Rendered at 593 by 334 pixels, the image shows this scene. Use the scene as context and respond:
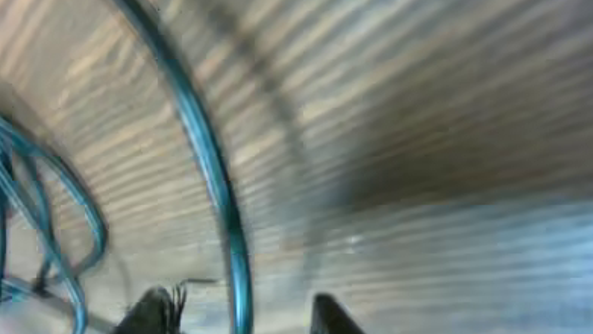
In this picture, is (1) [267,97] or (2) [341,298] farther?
(2) [341,298]

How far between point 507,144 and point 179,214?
0.102 m

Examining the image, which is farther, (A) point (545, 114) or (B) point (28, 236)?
(B) point (28, 236)

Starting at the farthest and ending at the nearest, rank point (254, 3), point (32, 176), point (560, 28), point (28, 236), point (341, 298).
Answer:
1. point (28, 236)
2. point (32, 176)
3. point (341, 298)
4. point (254, 3)
5. point (560, 28)

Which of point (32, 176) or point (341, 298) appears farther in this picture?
point (32, 176)

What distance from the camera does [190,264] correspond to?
171 millimetres

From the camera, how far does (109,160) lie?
15.7cm

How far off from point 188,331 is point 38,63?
0.408ft

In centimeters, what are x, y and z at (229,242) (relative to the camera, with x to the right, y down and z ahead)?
(-2.0, 2.2, 14.5)

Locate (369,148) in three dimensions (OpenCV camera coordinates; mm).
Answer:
(14, -4, 98)

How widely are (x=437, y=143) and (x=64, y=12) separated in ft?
0.329

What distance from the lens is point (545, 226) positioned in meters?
0.089

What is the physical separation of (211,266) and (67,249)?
11.0cm

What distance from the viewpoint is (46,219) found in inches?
8.79

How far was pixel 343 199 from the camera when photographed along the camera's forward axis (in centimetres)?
11.1

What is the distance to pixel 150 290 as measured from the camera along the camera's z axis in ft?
0.667

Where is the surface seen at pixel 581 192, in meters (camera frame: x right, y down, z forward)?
(0.044, 0.004, 0.081)

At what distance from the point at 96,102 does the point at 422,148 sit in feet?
0.320

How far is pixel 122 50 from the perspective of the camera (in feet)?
0.395

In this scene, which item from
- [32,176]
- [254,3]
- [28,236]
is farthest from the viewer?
[28,236]

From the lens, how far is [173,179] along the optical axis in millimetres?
143

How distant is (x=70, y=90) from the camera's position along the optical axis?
5.74 inches

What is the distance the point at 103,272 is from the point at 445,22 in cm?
19.9
